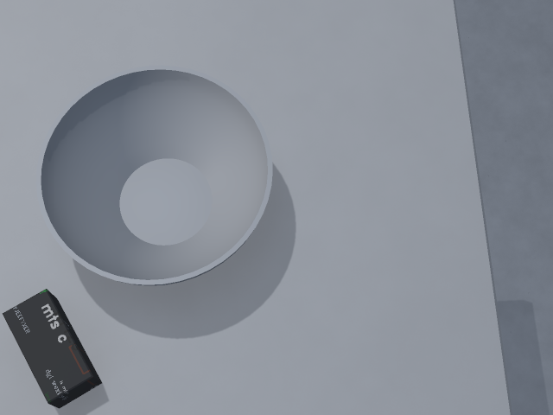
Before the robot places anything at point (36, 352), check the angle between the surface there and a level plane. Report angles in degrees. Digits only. 0
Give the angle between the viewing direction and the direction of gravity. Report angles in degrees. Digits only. 20
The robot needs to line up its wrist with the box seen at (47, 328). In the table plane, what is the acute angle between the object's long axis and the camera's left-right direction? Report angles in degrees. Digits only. 59
